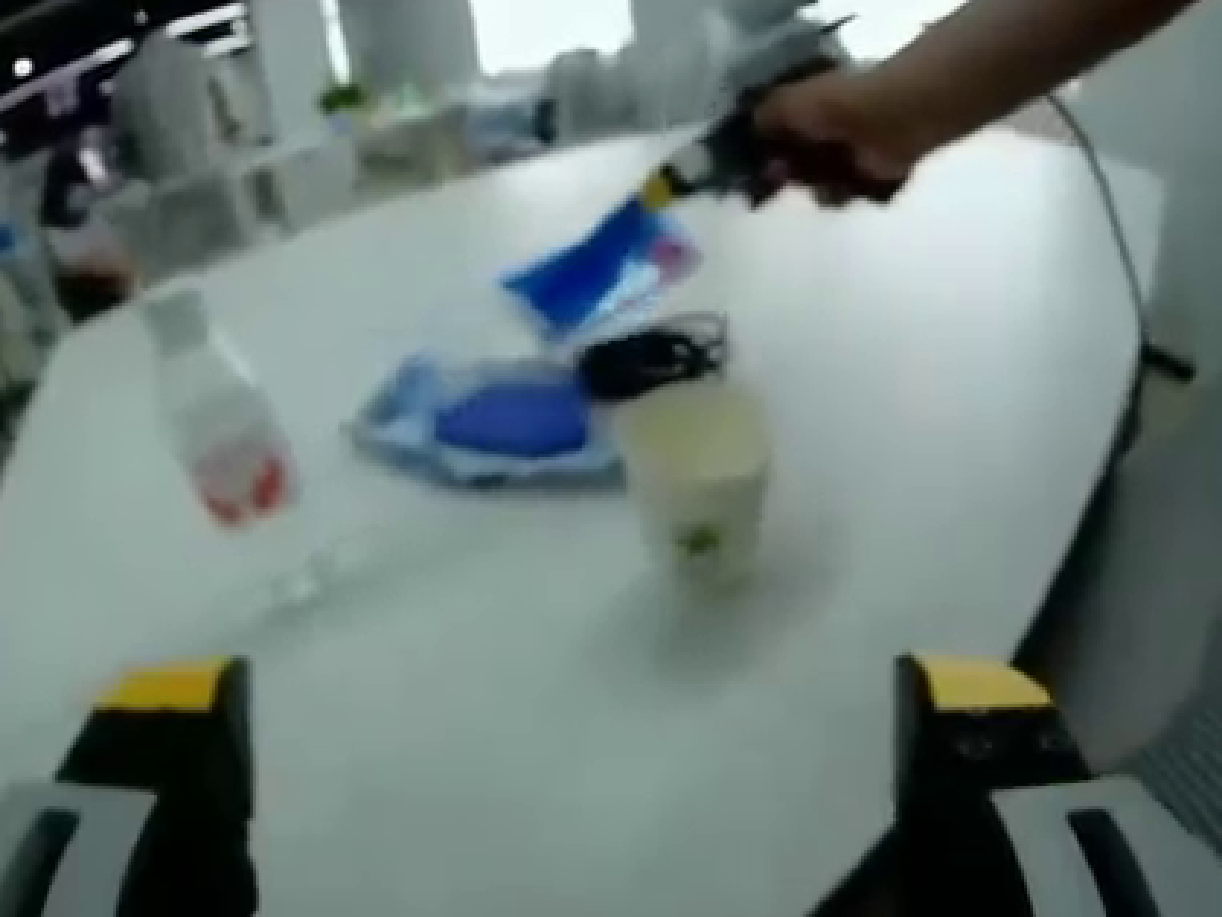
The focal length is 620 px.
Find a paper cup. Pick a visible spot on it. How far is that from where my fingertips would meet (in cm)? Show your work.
Where the fingertips would meet: pixel (550, 646), depth ≈ 12.4 cm
Paper cup: pixel (691, 438), depth ≈ 28.4 cm
Ahead = object depth - fingertip depth = 28.4 - 12.4 = 16.0 cm
Right of the fingertips ≈ 6.2 cm
Down from the fingertips ≈ -3.7 cm
Straight-line distance = √(ahead² + right² + down²) = √(16.0² + 6.2² + (-3.7)²) = 17.6 cm
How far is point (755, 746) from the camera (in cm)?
21.0
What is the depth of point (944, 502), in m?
0.30
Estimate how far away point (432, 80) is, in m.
4.72
